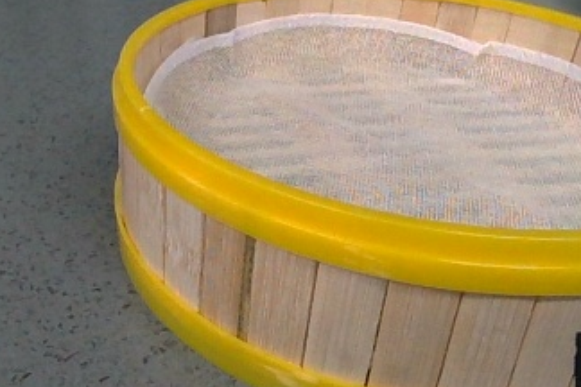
side offset from the gripper to the yellow-rimmed wooden steamer basket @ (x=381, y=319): right: 3.5 cm
camera-to-yellow-rimmed wooden steamer basket distance: 18.0 cm
